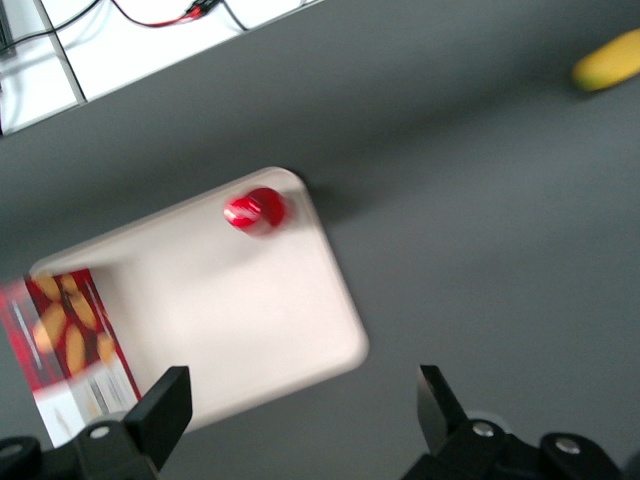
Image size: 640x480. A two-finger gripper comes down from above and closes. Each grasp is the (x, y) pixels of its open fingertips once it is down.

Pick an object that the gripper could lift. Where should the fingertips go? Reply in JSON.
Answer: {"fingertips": [[257, 242], [260, 178]]}

